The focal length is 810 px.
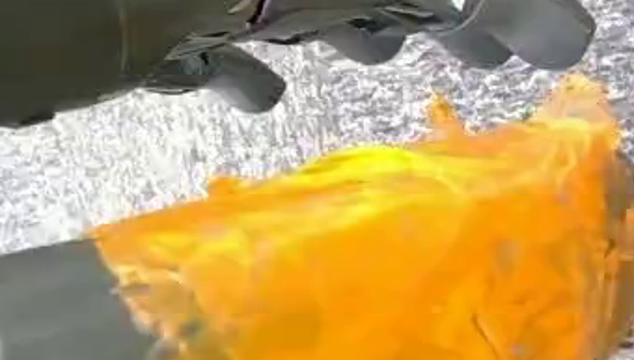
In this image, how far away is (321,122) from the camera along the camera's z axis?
72.0cm

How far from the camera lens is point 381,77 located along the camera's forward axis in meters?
0.676

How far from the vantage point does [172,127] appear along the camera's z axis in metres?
0.839

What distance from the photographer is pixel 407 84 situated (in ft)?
2.173

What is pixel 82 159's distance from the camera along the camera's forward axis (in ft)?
3.069

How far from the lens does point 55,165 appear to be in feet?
3.180

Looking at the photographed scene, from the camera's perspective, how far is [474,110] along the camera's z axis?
0.630 metres

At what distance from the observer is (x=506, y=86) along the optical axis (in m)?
0.613

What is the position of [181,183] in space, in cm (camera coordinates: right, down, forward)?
(-13.6, 0.5, 84.3)

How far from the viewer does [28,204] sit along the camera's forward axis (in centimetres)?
101.1
